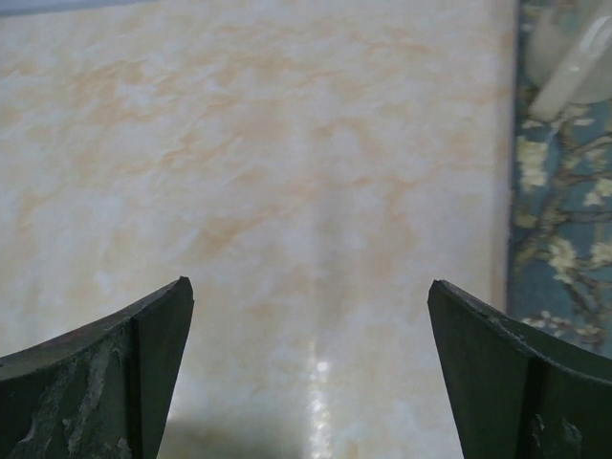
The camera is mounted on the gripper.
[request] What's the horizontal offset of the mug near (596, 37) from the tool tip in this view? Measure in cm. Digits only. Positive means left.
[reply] -18
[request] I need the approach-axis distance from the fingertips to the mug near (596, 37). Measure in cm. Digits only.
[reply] 18
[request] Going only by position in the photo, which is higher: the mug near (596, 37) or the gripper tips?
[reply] the mug near (596, 37)
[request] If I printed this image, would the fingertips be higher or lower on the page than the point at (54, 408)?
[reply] higher
